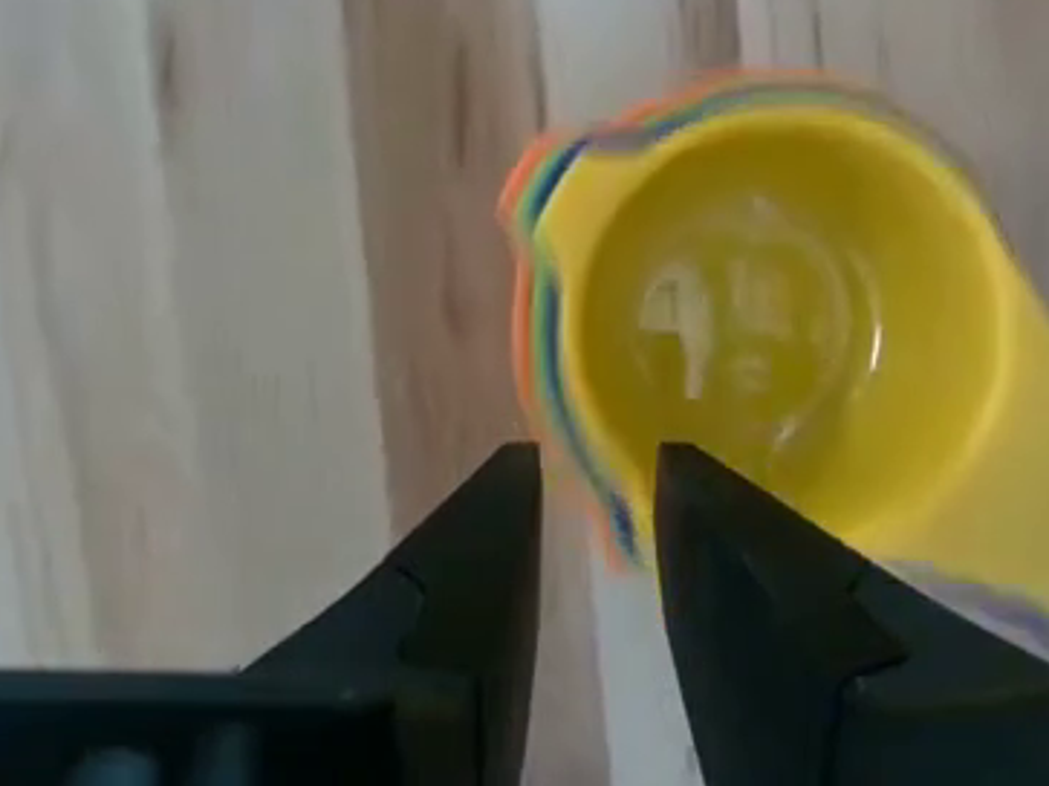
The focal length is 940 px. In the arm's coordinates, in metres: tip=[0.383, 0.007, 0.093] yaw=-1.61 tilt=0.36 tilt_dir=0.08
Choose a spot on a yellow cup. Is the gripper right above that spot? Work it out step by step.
Yellow cup: at (810, 330)
Where the gripper would land: (599, 447)
Offset right in the image ≈ 0.040 m
Offset up in the image ≈ 0.019 m
Image right, in the arm's axes = (cos(yaw), sin(yaw)) = (cos(-1.61), sin(-1.61)) = (-0.039, -0.999)
Image up, in the arm's axes = (-sin(yaw), cos(yaw)) = (0.999, -0.039)
Move = offset right * image right + offset up * image up = 0.040 * (-0.039, -0.999) + 0.019 * (0.999, -0.039) = (0.017, -0.041) m
Target = tip + move = (0.383, 0.007) + (0.017, -0.041) = (0.400, -0.034) m
Length of the move = sqrt(0.017^2 + (-0.041)^2) = 0.044 m
Lined up (within 0.02 m)? 0.044 >= 0.02, so no
